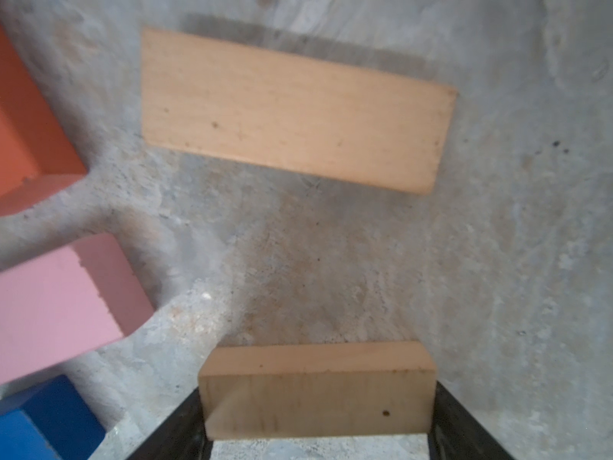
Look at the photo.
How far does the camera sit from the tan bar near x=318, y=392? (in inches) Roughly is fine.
Approx. 3 inches.
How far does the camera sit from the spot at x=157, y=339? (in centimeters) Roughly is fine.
Approx. 9 centimeters.
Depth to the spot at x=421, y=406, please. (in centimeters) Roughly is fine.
Approx. 7 centimeters.
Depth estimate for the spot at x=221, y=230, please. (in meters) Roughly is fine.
Approx. 0.09 meters.
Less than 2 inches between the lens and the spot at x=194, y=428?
Nope.
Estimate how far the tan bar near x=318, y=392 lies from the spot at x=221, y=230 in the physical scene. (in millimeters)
Approx. 56 millimeters.
